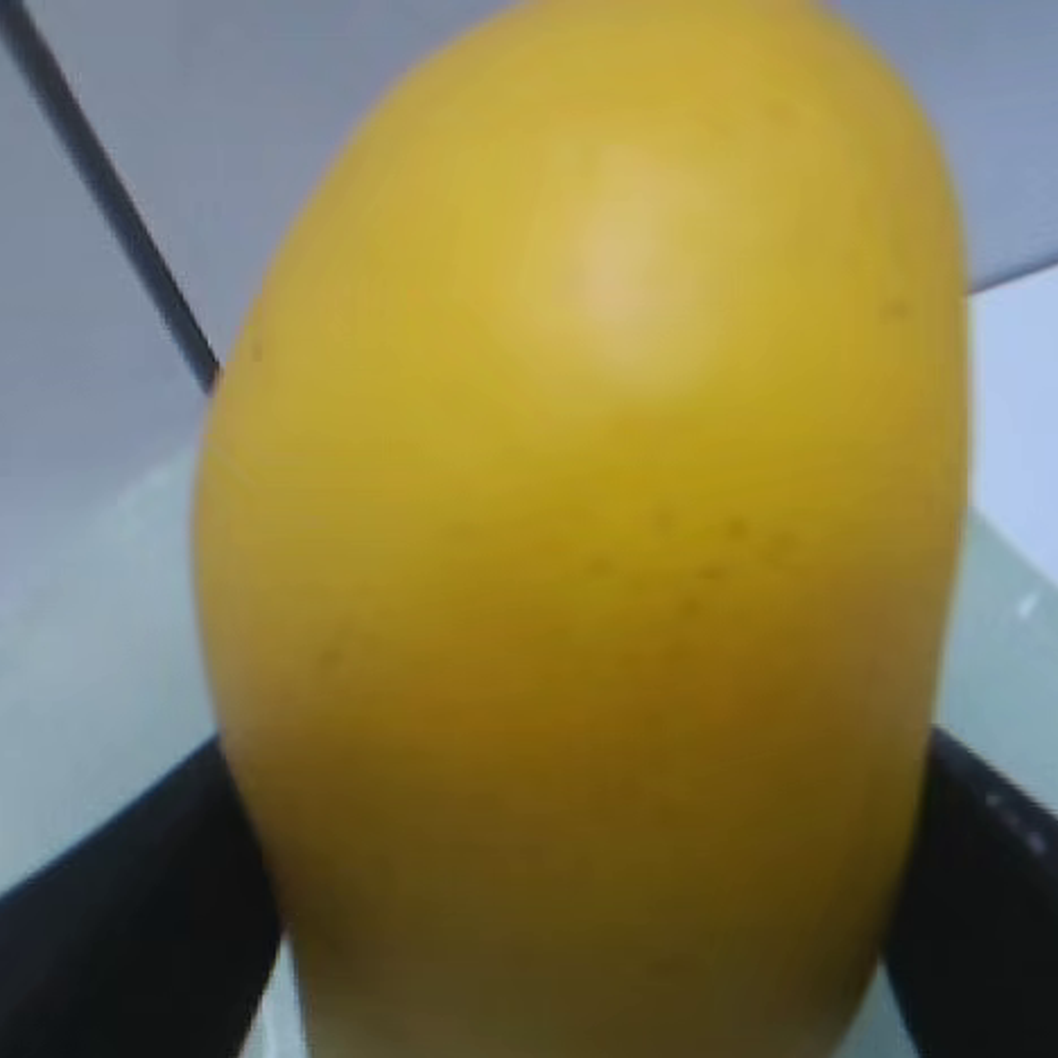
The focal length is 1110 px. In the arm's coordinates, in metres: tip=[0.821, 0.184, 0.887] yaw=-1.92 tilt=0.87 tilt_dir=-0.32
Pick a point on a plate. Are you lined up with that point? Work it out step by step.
Plate: at (82, 701)
Where the gripper would land, going straight down: (584, 963)
Error right in the picture ≈ -0.085 m
Error up in the picture ≈ 0.034 m
Picture right, in the arm's axes = (cos(yaw), sin(yaw)) = (cos(-1.92), sin(-1.92)) = (-0.342, -0.940)
Picture up, in the arm's axes = (-sin(yaw), cos(yaw)) = (0.940, -0.342)
Move = error right × picture right + error up × picture up = -0.085 × (-0.342, -0.940) + 0.034 × (0.940, -0.342) = (0.061, 0.068) m
Target = tip + move = (0.821, 0.184) + (0.061, 0.068) = (0.882, 0.252) m
Length of the move = √(0.061² + 0.068²) = 0.091 m
Lined up (within 0.02 m)? 0.091 ≥ 0.02, so no
